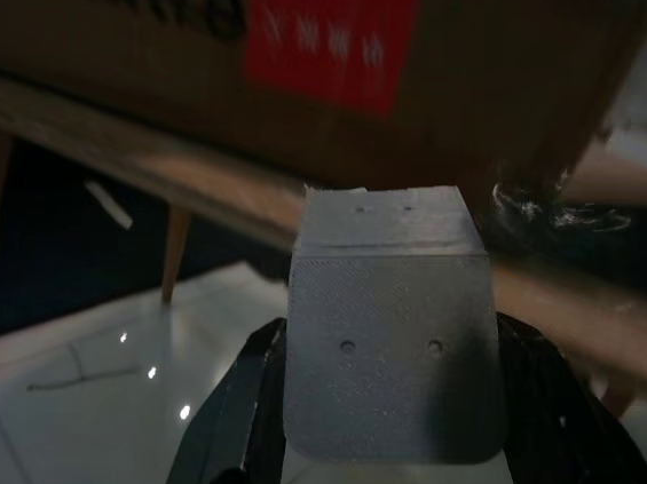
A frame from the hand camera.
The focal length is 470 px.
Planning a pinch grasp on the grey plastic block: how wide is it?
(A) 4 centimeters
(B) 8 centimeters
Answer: A
